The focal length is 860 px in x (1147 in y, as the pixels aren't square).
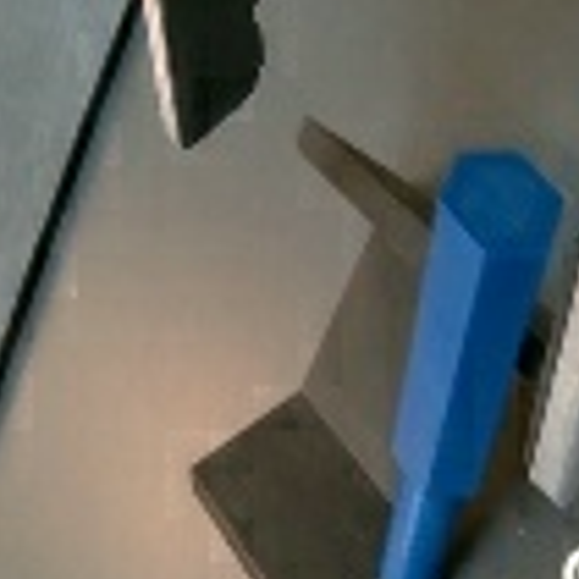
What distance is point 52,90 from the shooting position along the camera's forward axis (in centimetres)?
35.8

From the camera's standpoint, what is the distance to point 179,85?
16.2 cm

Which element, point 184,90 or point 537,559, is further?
point 537,559

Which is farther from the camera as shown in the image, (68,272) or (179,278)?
(68,272)

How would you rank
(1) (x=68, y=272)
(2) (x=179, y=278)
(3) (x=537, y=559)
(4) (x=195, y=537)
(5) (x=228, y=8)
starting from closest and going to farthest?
(5) (x=228, y=8)
(3) (x=537, y=559)
(4) (x=195, y=537)
(2) (x=179, y=278)
(1) (x=68, y=272)

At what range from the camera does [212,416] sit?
0.299 m

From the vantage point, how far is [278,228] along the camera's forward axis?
29.2cm

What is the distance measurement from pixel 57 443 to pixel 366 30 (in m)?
0.179

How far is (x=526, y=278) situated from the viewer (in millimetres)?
148

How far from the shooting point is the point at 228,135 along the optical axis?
0.313m

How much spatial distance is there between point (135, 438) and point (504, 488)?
0.513 feet

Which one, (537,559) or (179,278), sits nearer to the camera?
(537,559)

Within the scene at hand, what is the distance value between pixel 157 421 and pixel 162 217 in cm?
5.8

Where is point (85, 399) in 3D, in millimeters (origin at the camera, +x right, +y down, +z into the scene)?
(-81, 34, 347)

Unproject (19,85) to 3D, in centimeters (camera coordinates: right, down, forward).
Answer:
(-10.8, -6.0, 35.8)

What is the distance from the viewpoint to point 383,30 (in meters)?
0.275

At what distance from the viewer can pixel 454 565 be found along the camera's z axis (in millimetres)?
223

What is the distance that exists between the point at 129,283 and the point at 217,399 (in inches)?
2.43

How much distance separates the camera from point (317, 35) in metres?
0.292

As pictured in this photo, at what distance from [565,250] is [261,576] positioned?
10.2 cm

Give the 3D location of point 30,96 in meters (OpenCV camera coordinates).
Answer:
(-0.104, -0.057, 0.359)

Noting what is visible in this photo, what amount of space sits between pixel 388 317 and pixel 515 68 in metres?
0.062

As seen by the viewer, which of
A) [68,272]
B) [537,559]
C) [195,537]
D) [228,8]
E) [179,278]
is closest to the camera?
[228,8]
